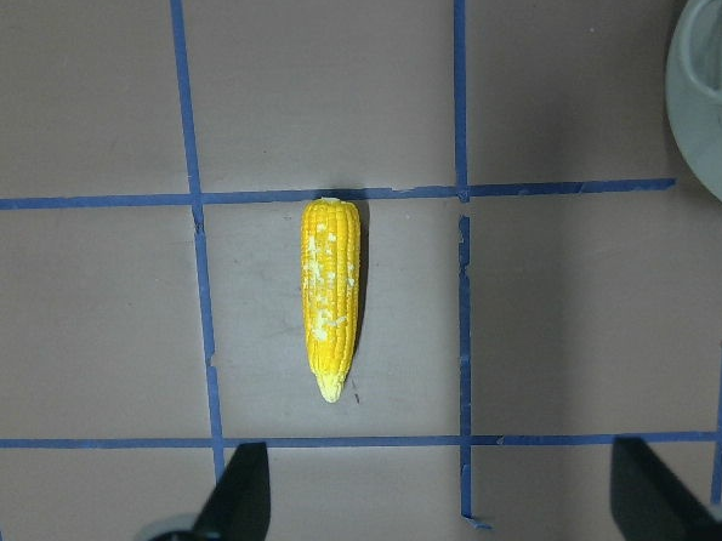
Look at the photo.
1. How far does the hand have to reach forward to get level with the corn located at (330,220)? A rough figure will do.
I'd say 30 centimeters.
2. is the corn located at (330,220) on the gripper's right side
no
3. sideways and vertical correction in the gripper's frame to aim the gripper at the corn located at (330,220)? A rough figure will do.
Shift 6 centimeters left and 5 centimeters up.
